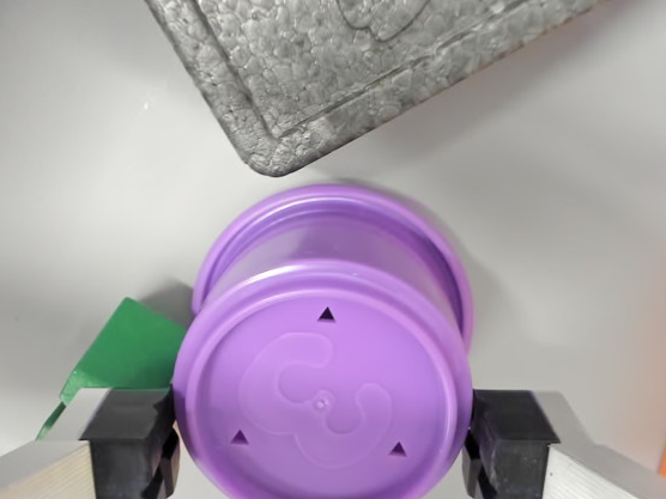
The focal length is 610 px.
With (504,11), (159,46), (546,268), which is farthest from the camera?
(546,268)

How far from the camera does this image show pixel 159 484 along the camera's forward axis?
0.102 meters

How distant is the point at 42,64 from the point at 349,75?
5.8 centimetres

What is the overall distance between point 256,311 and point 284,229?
2.4 cm

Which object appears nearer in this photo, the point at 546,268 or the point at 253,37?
the point at 253,37

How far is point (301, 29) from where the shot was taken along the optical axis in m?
0.094

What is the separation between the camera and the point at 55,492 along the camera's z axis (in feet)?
0.290

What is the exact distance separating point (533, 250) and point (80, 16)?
102 millimetres

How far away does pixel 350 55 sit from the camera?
3.76 inches

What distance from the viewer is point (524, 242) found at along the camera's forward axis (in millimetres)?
133

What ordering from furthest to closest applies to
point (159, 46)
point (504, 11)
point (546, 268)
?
point (546, 268), point (159, 46), point (504, 11)

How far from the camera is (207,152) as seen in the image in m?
0.123

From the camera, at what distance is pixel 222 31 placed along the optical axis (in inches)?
3.71

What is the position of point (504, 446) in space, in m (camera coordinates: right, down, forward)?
(0.027, 0.031, 0.094)

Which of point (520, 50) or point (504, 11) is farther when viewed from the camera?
point (520, 50)

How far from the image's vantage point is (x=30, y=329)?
0.437 ft

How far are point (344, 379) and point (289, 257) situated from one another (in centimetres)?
2.3

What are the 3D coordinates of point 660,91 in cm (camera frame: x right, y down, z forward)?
(6.7, -3.3, 12.4)

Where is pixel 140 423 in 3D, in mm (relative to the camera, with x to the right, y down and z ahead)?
(-31, 28, 99)

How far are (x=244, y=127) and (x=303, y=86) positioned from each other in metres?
0.012

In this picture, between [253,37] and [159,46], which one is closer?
[253,37]

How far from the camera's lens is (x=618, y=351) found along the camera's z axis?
14.1 centimetres

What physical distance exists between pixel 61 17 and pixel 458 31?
0.070 meters
